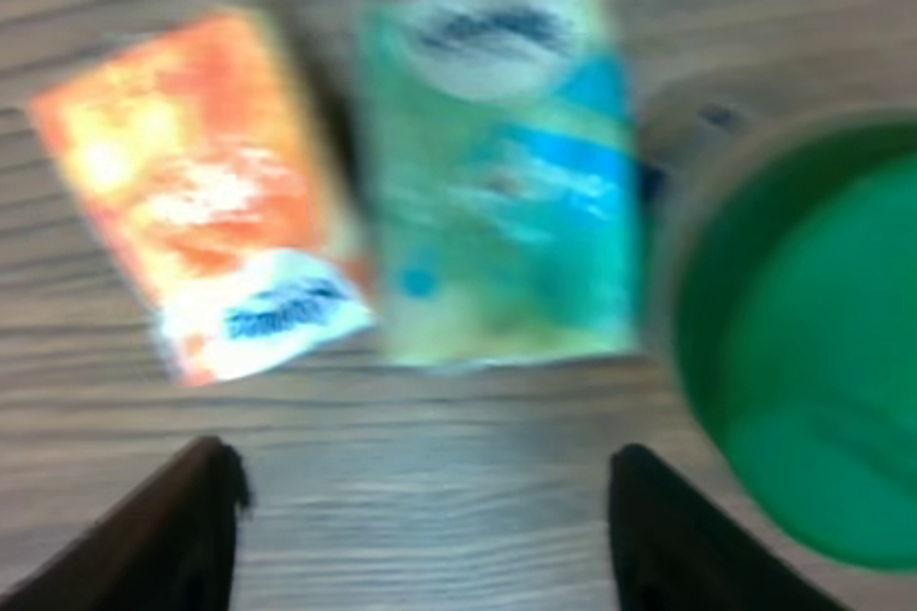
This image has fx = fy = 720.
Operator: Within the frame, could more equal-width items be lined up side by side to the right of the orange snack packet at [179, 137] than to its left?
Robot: Yes.
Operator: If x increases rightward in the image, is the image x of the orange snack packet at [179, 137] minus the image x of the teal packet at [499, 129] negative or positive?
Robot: Negative.
